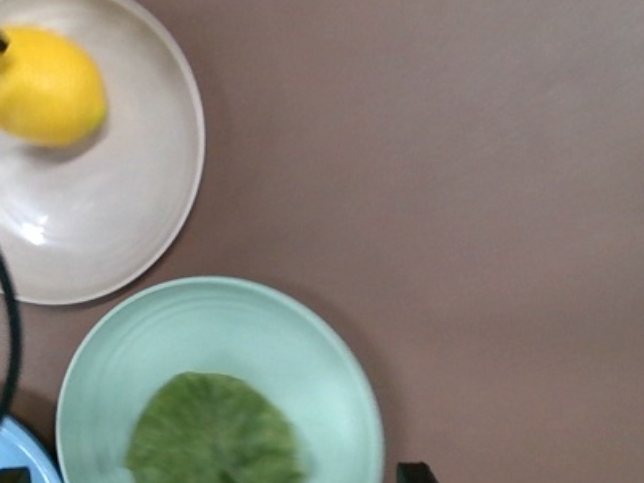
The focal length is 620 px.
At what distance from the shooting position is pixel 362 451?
0.356 meters

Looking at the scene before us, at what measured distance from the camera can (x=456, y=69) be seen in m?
0.369

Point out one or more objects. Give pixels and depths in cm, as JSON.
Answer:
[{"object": "mint plate", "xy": [223, 324], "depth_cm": 36.7}, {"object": "lettuce", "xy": [215, 463], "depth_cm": 36.3}, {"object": "lemon", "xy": [35, 86], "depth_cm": 32.1}]

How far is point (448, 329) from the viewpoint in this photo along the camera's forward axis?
0.374 m

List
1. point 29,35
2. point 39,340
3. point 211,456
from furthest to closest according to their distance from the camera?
point 39,340, point 211,456, point 29,35

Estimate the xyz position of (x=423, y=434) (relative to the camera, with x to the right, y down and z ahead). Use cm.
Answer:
(6.0, 11.6, 37.6)

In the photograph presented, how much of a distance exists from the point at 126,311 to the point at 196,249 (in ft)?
0.190

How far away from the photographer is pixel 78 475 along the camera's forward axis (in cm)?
36.4

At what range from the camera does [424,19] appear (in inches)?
14.56

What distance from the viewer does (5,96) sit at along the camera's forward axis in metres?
0.318

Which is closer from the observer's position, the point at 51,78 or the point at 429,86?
the point at 51,78

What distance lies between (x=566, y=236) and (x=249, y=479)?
0.758 ft

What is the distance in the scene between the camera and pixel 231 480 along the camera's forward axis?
36.0cm

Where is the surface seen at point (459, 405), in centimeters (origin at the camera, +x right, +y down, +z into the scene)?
(8.1, 9.8, 37.4)

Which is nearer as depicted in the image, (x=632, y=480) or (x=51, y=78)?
(x=51, y=78)

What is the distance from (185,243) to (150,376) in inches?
3.39

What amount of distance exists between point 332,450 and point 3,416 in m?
0.211

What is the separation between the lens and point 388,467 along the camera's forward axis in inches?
14.81
